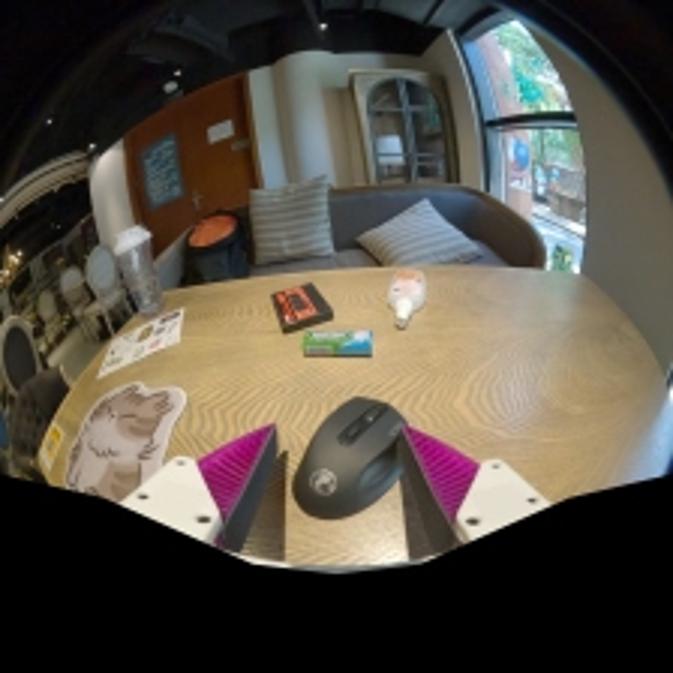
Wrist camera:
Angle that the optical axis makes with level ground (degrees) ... 36
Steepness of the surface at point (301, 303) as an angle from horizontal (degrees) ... 0
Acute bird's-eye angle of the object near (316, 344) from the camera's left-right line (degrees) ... 10
